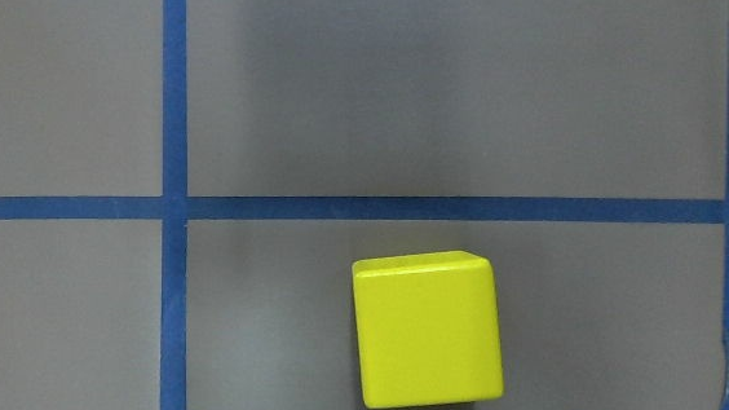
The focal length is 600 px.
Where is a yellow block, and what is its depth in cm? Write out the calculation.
Pixel: (425, 307)
Edge pixels: (359, 335), (496, 323)
Size in pixels = sqrt((496 - 359)^2 + (335 - 323)^2) = 138 px
Actual size: about 4.9 cm
Depth = focal length * actual size / size in pixels = 600 * 4.9 / 138 = 21.3 cm
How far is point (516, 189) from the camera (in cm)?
26.0
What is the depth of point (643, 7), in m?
0.254
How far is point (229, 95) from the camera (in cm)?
26.2
